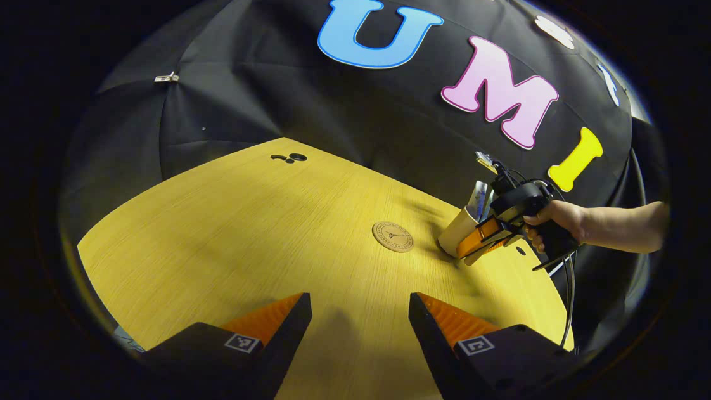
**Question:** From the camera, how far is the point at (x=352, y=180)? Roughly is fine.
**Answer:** approximately 55 cm

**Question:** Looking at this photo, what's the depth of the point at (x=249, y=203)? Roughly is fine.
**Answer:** approximately 32 cm

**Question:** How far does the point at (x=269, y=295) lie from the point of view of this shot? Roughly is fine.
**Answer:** approximately 20 cm

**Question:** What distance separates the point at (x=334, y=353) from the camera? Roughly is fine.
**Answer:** approximately 15 cm

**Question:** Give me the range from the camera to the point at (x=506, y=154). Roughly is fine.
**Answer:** approximately 50 cm

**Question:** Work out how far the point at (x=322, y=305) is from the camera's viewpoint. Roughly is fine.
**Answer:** approximately 21 cm

